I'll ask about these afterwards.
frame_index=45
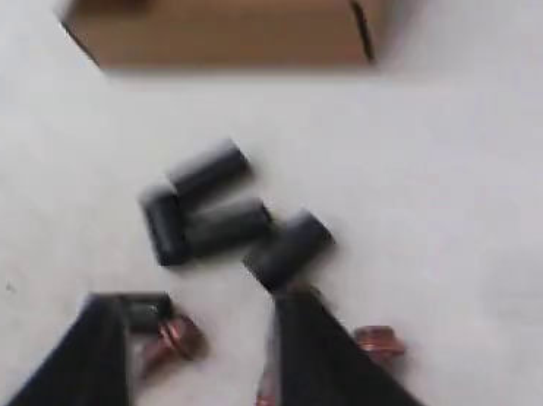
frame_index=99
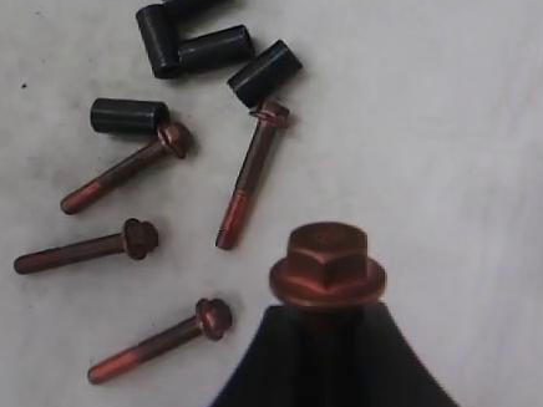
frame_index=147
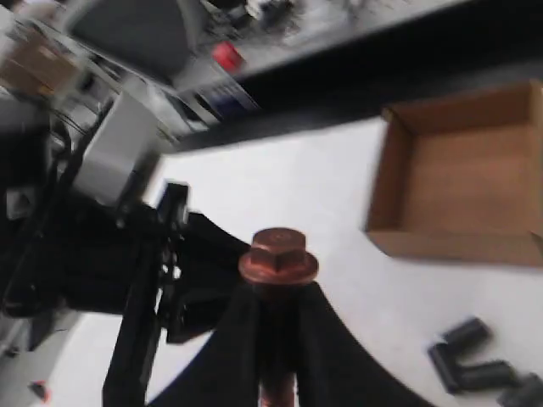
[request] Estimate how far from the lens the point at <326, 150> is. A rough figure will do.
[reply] Approx. 23 inches.
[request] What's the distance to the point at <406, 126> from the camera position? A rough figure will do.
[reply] Approx. 19 inches.
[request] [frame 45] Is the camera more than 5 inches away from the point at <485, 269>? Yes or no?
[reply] Yes.
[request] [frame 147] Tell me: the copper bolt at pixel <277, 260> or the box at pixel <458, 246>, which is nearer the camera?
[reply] The copper bolt.
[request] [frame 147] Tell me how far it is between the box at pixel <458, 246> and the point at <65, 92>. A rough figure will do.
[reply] Approx. 71 inches.
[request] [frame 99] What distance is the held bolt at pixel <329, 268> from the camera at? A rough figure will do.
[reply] Approx. 4 inches.
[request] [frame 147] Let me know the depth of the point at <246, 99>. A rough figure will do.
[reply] Approx. 30 inches.
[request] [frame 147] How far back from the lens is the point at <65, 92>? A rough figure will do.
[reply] Approx. 70 inches.
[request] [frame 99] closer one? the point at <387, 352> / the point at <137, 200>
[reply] The point at <387, 352>.
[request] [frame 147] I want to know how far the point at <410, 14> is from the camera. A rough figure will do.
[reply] Approx. 21 inches.
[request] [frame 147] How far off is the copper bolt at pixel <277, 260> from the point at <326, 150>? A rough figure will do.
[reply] Approx. 20 inches.
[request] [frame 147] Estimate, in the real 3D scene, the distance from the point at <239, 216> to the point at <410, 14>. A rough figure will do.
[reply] Approx. 14 inches.
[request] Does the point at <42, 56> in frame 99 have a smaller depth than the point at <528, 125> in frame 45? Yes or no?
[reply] No.
